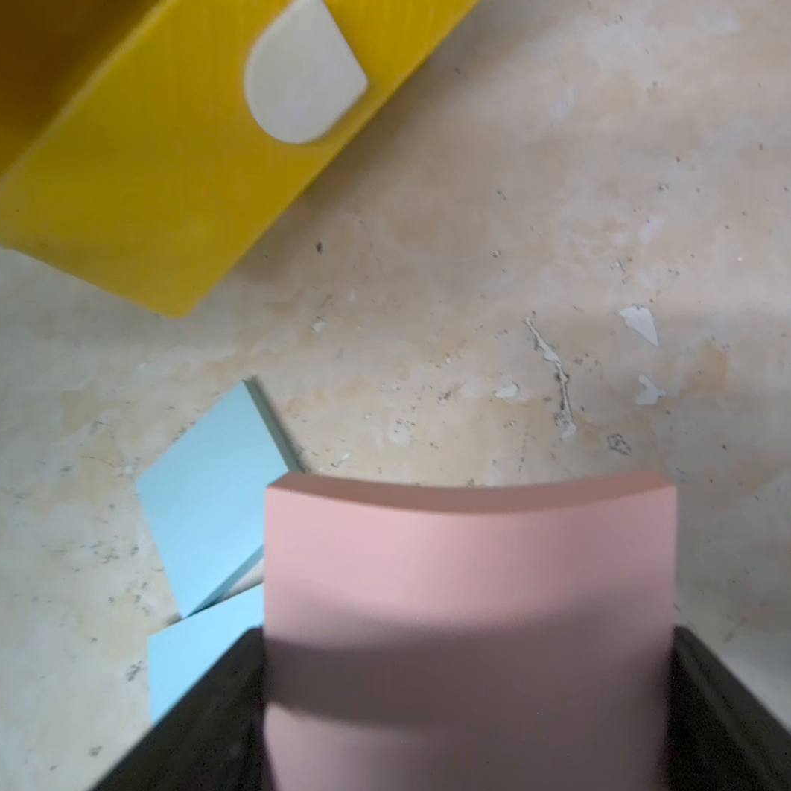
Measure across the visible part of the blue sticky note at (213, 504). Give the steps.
Actual size: about 8.1 cm
Endpoints: (160, 555), (285, 437)
Size in the image = sqrt((285 - 160)^2 + (555 - 437)^2) = 172 px
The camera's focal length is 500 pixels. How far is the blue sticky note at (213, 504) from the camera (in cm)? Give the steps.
Depth = focal length * actual size / size in the image = 500 * 8.1 / 172 = 23.5 cm
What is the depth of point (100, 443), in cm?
28.9
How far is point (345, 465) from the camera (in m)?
0.236
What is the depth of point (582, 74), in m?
0.258
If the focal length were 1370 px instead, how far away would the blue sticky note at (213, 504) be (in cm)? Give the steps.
Depth = focal length * actual size / size in the image = 1370 * 8.1 / 172 = 64.5 cm
